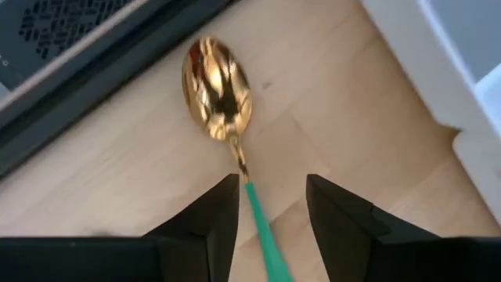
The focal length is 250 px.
What move in the plane perpendicular to the gripper's axis makes the tool tip face the slim teal handle head-on (centimetres)? Number only. Positive means left and down.
(-0.5, 7.2)
Along the hand's own axes, what displacement gets it to the spoon (centimetres)? Number only. Positive means left and down and forward.
(2.8, -3.8, 2.7)
how far till the fingertips are even with the slim teal handle
Use centimetres. Number only.
2.5
